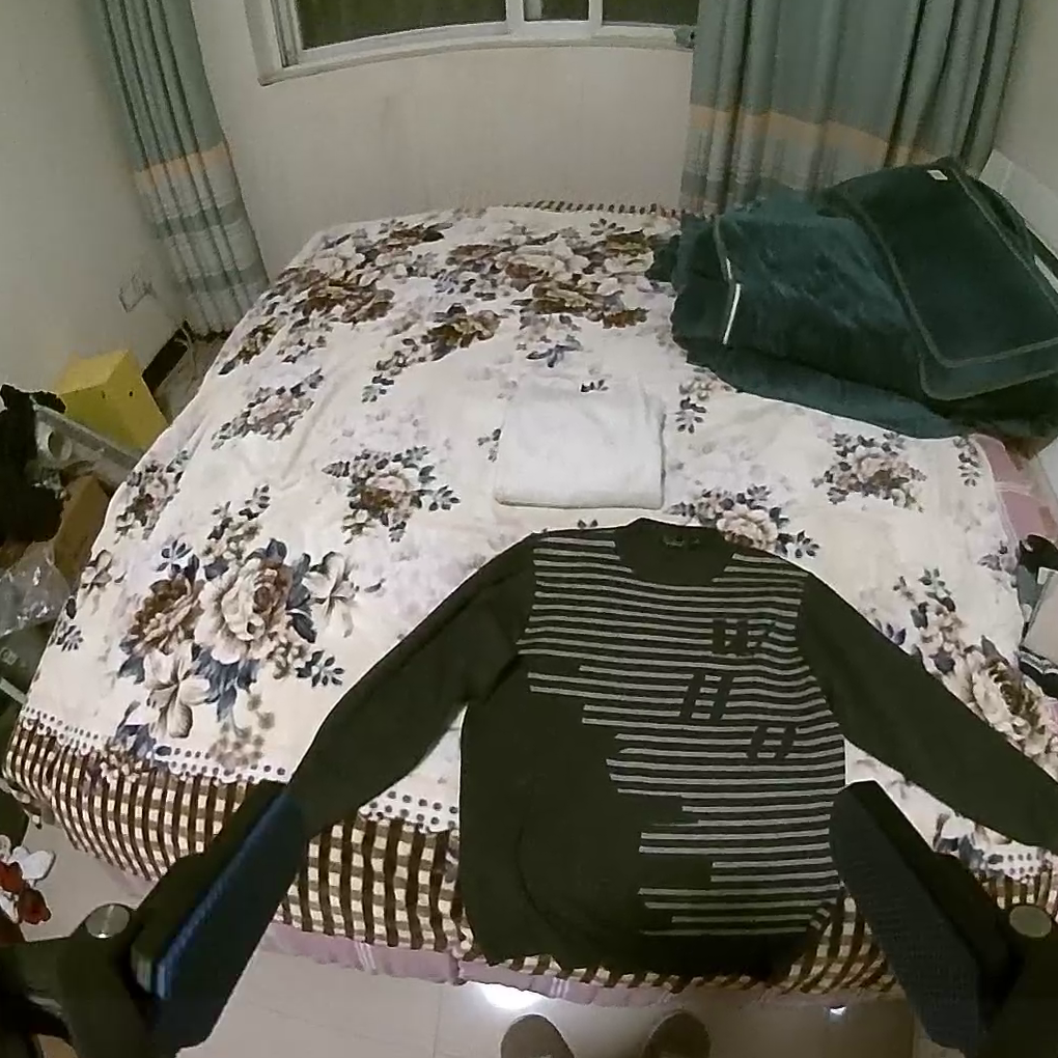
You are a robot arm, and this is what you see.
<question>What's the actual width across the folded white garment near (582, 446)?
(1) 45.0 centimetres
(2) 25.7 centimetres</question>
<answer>(2)</answer>
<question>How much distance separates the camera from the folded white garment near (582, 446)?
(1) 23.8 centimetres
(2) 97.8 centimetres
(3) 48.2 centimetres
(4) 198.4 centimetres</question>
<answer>(2)</answer>
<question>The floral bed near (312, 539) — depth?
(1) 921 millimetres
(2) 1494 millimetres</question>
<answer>(1)</answer>
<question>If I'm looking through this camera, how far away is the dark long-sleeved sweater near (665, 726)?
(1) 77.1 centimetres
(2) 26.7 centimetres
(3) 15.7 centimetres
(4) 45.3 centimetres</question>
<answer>(1)</answer>
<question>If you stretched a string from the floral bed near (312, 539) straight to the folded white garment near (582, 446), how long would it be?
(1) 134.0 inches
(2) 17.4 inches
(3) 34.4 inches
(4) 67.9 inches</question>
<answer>(2)</answer>
